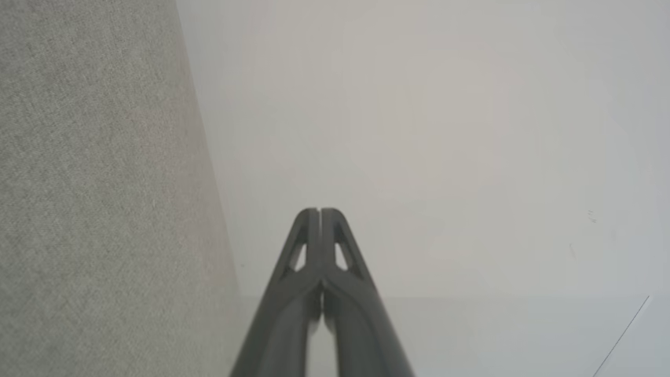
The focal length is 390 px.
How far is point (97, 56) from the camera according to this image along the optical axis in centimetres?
20.2

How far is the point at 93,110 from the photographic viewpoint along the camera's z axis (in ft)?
0.657

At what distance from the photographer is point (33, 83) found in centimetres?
15.9

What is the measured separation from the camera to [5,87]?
14.5cm

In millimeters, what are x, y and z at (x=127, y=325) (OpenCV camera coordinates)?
(-129, 85, 241)

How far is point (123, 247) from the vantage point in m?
0.234

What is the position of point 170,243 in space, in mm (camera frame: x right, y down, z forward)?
(-129, 42, 301)

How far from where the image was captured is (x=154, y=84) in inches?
10.61

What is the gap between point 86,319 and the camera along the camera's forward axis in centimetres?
20.1

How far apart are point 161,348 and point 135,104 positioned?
0.180 meters

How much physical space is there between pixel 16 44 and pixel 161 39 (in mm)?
149

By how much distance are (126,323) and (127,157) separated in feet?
0.338

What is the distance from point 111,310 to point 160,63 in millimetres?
177

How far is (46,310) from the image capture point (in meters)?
0.173

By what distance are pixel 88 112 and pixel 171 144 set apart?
0.106 metres

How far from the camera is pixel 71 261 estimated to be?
18.8 centimetres

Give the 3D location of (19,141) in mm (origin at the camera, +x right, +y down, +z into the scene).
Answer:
(-133, -19, 153)
